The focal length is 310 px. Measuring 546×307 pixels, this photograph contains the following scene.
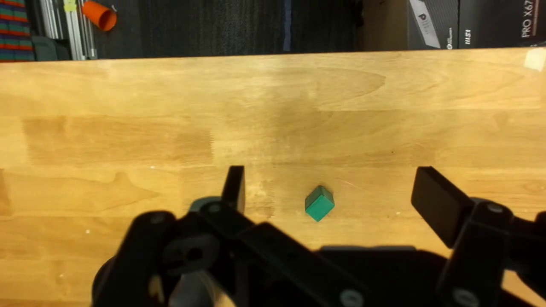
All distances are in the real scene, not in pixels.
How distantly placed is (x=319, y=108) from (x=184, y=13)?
0.999m

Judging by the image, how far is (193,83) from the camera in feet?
1.363

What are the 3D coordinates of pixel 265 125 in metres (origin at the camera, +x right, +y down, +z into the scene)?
(-0.012, -0.040, 0.420)

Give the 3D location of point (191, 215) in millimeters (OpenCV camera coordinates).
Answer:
(-31, 23, 118)

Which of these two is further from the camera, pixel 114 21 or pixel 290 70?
pixel 114 21

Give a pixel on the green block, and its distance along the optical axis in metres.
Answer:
[319, 204], 0.405 metres

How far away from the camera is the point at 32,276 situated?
0.511m

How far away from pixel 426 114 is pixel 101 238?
500mm

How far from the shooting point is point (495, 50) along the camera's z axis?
14.63 inches

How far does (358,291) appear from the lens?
6.9 centimetres

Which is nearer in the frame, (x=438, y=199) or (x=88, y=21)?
(x=438, y=199)

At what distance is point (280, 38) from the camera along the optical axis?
3.899ft

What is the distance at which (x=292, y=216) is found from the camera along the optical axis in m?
0.448

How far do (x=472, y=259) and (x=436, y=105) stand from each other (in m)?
0.360

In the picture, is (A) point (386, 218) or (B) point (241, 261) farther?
(A) point (386, 218)

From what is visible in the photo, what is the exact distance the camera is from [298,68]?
0.398m

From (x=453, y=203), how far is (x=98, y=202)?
1.582ft

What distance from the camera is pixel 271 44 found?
1.196m
